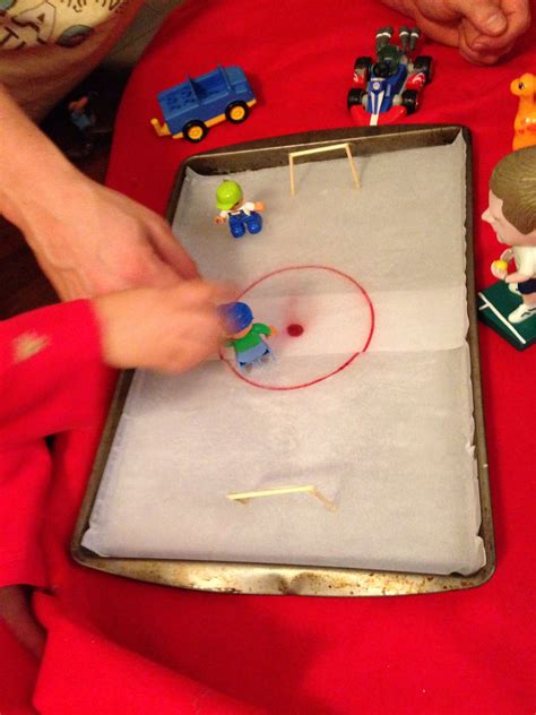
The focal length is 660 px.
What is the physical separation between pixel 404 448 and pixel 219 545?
189mm

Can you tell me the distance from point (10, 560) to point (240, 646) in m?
0.21

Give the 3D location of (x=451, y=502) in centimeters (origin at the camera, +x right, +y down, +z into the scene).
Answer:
(16, 12, 57)

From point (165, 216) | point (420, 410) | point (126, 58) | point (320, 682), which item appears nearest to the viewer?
point (320, 682)

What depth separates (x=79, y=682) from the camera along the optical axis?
0.51 metres

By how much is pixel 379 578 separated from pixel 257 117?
0.64m

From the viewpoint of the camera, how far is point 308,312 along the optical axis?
2.39 ft

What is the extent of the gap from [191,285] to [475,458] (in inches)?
11.3

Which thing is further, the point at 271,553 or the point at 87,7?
the point at 87,7

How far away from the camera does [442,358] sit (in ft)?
2.13

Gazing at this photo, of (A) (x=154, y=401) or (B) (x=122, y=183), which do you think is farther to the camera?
(B) (x=122, y=183)

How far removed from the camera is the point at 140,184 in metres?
0.91

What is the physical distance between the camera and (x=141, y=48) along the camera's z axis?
4.47ft

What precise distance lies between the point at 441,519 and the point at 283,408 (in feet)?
0.61

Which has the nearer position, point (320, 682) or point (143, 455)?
point (320, 682)

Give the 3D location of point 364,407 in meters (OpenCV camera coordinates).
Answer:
(0.09, 0.05, 0.64)

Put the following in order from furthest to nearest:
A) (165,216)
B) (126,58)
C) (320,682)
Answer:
1. (126,58)
2. (165,216)
3. (320,682)

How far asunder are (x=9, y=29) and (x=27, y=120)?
33cm

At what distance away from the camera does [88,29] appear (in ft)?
3.04

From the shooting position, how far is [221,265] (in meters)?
0.79

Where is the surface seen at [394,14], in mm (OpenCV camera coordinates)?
(179, -487, 941)

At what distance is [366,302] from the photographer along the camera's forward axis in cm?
72

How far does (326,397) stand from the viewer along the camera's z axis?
2.16 ft
